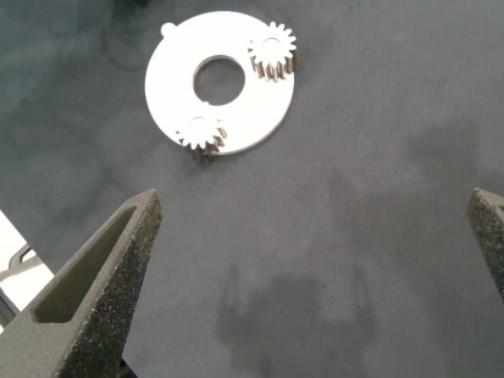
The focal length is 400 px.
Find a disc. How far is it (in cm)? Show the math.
Position in the image: (175, 104)
Edge pixels: (150, 62), (291, 99)
Span in pixels = sqrt((291 - 150)**2 + (99 - 62)**2) = 146 px
Actual span ~ 13.6 cm
Distance from the camera = focal length * actual span / span in pixels = 400 * 13.6 / 146 = 37.3 cm
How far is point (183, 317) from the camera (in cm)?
34.3
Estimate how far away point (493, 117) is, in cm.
34.8
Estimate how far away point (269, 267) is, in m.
0.344
